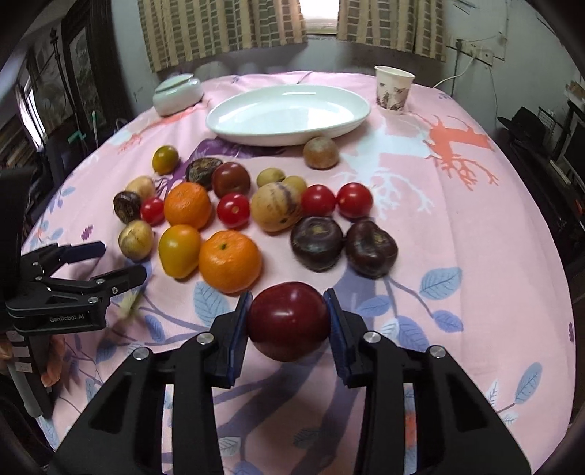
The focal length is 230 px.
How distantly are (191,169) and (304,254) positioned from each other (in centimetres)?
16.0

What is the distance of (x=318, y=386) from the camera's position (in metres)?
0.114

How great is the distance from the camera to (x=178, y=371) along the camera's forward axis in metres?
0.055

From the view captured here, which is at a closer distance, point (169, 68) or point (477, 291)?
point (477, 291)

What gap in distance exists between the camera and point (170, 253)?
152mm

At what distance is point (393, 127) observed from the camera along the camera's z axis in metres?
0.292

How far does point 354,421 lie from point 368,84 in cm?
61.4

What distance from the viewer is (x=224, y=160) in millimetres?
261

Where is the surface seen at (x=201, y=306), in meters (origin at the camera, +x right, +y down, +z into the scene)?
(-0.065, 0.050, 0.153)

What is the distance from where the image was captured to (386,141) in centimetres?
26.7

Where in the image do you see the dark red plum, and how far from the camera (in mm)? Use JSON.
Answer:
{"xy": [289, 320], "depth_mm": 90}

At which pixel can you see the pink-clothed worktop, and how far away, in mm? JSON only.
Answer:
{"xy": [475, 238], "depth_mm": 159}

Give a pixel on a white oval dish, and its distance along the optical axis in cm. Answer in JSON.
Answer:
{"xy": [289, 113], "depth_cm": 33.9}

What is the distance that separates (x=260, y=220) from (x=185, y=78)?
512 millimetres

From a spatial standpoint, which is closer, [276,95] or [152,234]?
[152,234]

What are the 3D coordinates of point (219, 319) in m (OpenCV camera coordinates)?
(-0.031, 0.035, 0.091)

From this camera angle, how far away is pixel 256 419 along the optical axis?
101 millimetres

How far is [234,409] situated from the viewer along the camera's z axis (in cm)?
10.6

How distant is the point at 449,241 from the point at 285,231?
0.148 meters

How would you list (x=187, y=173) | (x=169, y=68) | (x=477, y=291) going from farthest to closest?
1. (x=169, y=68)
2. (x=187, y=173)
3. (x=477, y=291)
